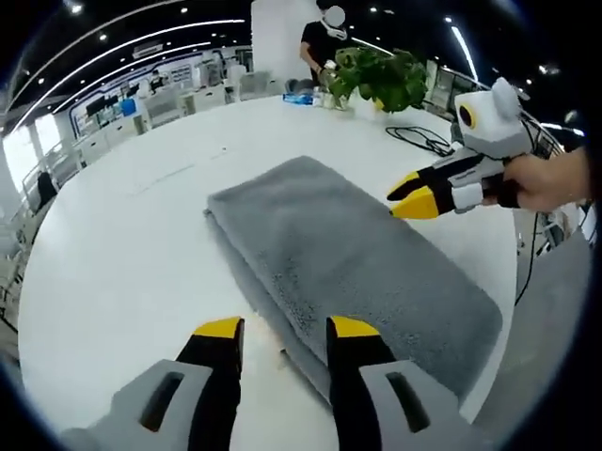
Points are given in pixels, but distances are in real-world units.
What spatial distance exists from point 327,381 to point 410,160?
44.8 centimetres

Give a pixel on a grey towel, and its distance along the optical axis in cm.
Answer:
(348, 254), 18.4 cm

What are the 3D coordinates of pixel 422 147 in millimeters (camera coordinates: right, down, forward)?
(370, -233, 449)

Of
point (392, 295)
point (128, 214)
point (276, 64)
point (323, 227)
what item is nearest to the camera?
point (392, 295)

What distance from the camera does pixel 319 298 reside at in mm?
154

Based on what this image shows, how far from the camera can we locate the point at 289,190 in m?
0.246

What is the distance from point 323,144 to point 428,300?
361mm

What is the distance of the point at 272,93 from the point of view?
7.687 ft

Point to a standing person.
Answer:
(324, 42)

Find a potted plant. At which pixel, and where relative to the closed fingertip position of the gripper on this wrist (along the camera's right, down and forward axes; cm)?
[376, 75], offset (25.8, -52.2, 31.6)

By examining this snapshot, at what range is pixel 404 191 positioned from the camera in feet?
0.683

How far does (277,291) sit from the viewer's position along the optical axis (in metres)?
0.159

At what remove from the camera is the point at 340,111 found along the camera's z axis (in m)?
0.655

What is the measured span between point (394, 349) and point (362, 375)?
9.5 cm

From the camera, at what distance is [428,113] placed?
3.489 feet

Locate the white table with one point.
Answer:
(113,244)

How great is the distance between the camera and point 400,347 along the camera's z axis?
0.120 metres

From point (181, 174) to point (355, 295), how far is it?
35.0cm

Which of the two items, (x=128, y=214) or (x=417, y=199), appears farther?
(x=128, y=214)

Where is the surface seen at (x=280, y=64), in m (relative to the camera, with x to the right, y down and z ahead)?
(-0.194, -2.449, 2.227)

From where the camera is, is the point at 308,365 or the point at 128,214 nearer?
the point at 308,365
